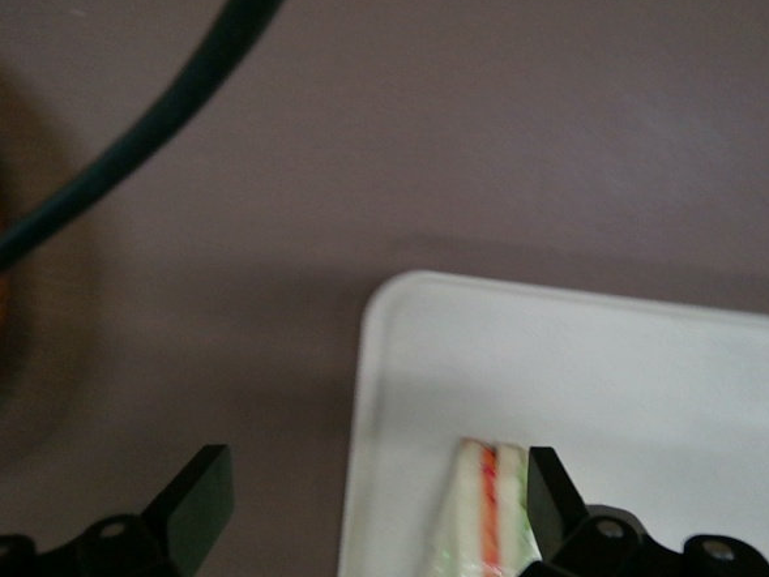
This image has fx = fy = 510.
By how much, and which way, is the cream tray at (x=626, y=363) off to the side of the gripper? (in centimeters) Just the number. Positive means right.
+12.3
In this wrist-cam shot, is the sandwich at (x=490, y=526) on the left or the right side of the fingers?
right
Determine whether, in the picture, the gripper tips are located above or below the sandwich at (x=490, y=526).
Above.
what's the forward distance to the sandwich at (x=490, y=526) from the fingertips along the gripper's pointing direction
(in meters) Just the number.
0.100
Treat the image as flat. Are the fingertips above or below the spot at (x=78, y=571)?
Above.
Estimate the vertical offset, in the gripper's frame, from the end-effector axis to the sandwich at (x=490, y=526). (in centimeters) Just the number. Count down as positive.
+9.6
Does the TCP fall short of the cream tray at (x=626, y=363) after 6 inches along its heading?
No.
